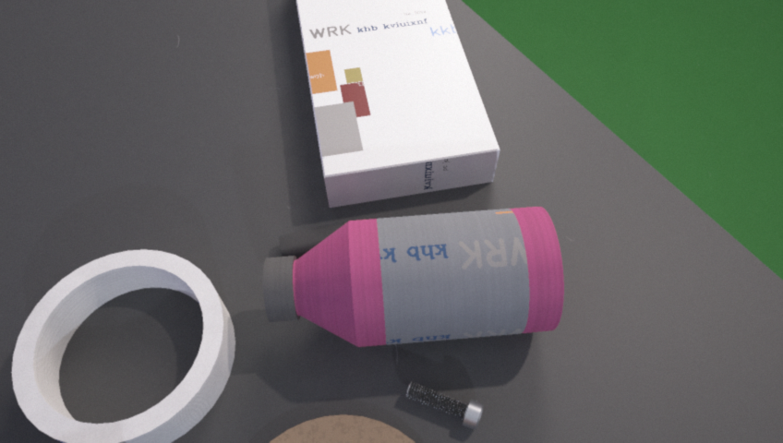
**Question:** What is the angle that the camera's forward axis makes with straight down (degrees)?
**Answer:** about 33°

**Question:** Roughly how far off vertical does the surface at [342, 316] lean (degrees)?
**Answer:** about 26°

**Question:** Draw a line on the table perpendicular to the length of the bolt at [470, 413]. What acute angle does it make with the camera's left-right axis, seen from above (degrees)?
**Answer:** about 67°

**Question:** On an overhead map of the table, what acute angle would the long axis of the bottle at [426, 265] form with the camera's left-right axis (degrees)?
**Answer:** about 5°

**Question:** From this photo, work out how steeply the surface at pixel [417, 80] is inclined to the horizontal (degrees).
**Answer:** about 0°

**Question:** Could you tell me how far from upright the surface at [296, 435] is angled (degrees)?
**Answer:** about 90°

